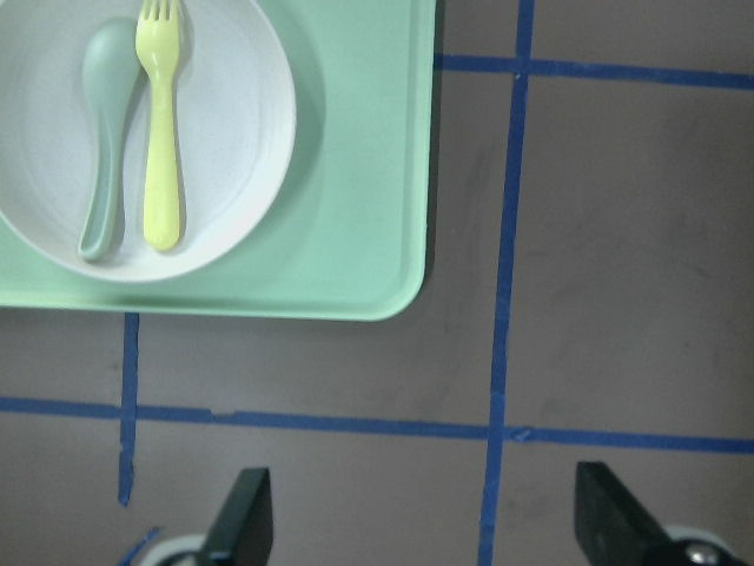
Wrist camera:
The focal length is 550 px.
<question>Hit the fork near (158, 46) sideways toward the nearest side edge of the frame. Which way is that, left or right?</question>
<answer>Left</answer>
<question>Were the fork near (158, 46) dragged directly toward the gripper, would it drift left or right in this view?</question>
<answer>Right</answer>
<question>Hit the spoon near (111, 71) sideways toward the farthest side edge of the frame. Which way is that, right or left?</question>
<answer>Right</answer>
